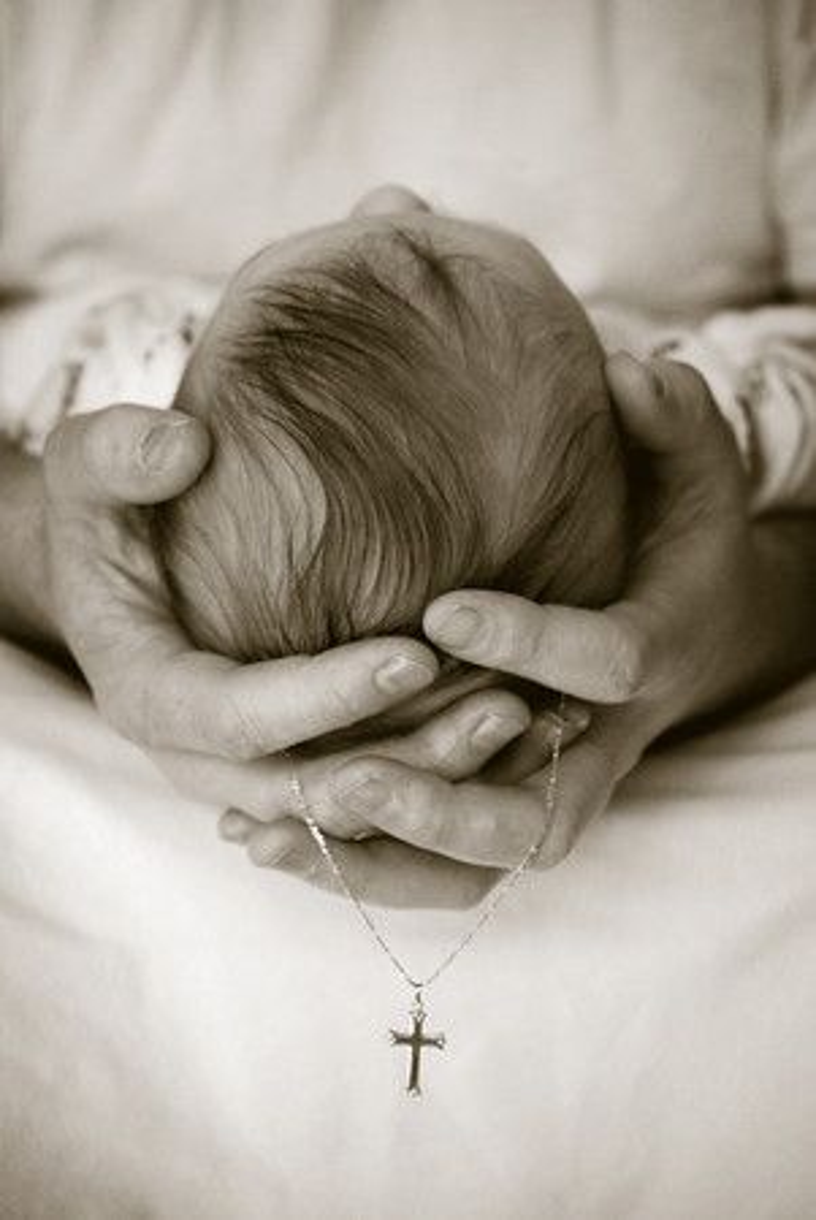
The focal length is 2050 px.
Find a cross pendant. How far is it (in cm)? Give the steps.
Location: (416, 1045)
Endpoints: (413, 1096), (418, 993)
Span in the image = √((418 - 413)² + (1096 - 993)²) = 103 px
True span ≈ 2.3 cm
Distance = focal length · true span / span in the image = 2050 · 2.3 / 103 = 45.8 cm
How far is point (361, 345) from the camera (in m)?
0.441
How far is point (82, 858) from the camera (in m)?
0.479
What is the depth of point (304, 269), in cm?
45.8
